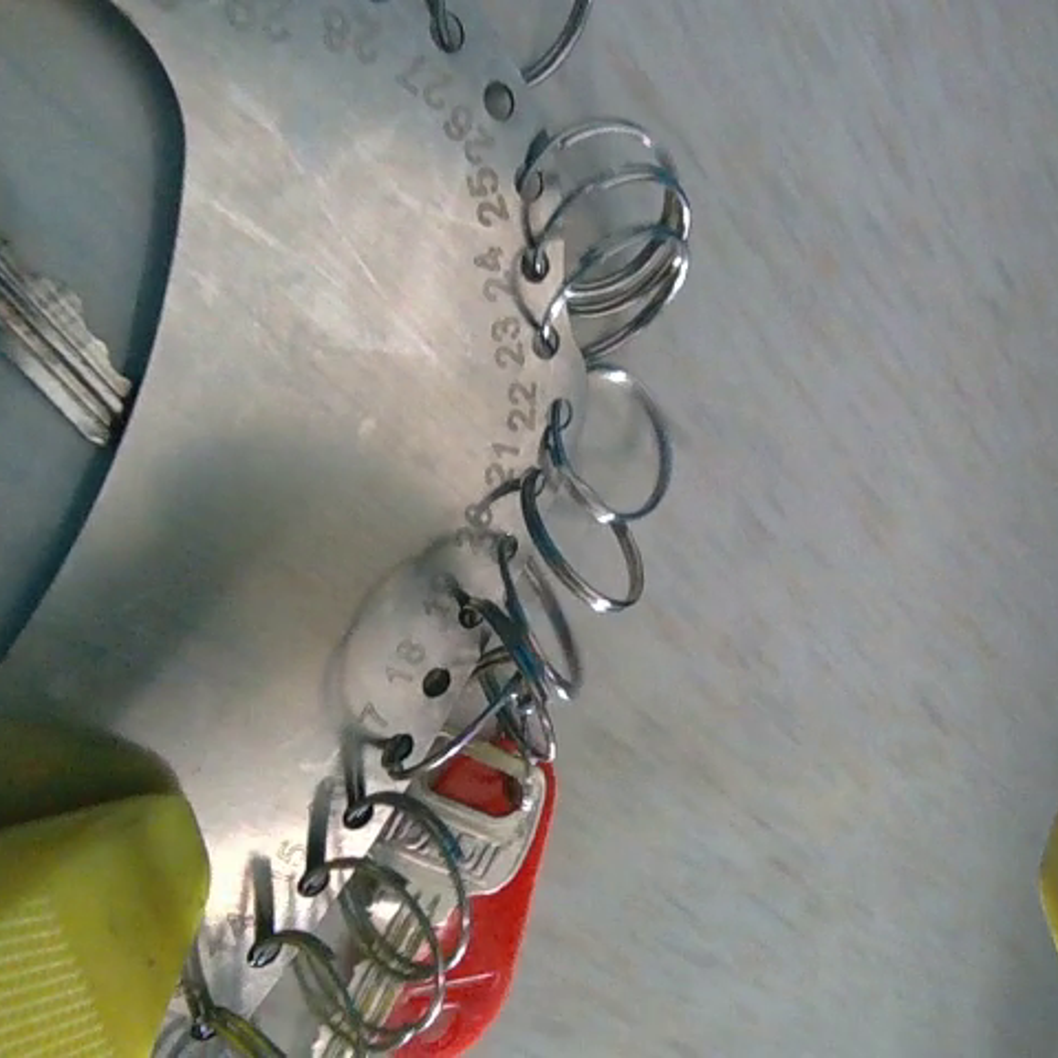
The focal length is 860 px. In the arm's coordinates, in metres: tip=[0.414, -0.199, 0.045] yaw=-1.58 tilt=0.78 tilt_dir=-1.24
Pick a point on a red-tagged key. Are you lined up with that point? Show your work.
Red-tagged key: pixel (492, 871)
Where the gripper would land if it went straight down: (463, 744)
Offset right in the picture ~ 0.002 m
Offset up in the picture ~ -0.020 m
Picture right, in the arm's axes = (cos(yaw), sin(yaw)) = (cos(-1.58), sin(-1.58)) = (-0.009, -1.000)
Picture up, in the arm's axes = (-sin(yaw), cos(yaw)) = (1.000, -0.009)
Move = offset right * picture right + offset up * picture up = 0.002 * (-0.009, -1.000) + (-0.020) * (1.000, -0.009) = (-0.020, -0.002) m
Target = tip + move = (0.414, -0.199) + (-0.020, -0.002) = (0.394, -0.201) m
Length of the move = sqrt((-0.020)**2 + (-0.002)**2) = 0.02010 m
Lined up (within 0.02 m)? 0.02010 >= 0.02, so no
